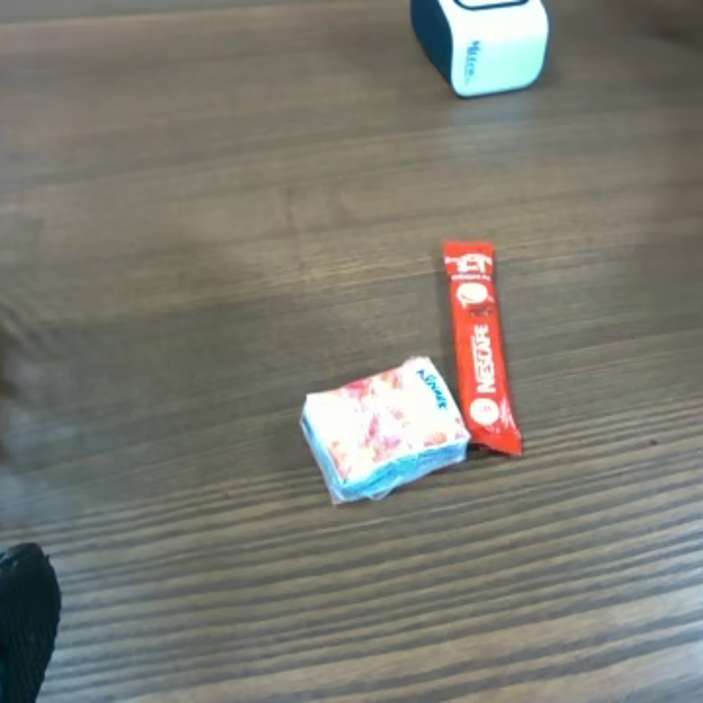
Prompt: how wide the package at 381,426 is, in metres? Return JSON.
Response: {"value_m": 0.071}

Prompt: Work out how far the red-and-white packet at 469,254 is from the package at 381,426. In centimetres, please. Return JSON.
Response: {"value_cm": 15.2}

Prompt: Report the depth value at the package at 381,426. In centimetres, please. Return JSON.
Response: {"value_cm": 30.4}

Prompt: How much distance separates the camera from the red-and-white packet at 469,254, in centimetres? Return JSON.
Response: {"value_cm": 40.7}

